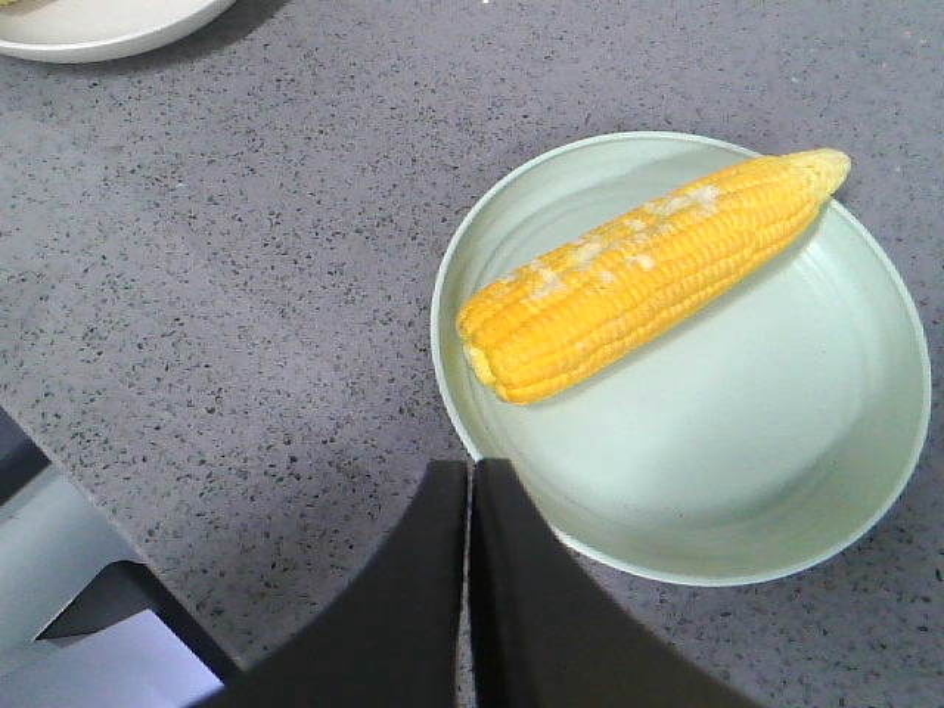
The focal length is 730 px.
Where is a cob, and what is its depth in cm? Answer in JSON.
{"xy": [649, 273], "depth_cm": 27.0}
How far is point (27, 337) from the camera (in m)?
0.301
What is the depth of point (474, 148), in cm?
35.1
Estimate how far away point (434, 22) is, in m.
0.389
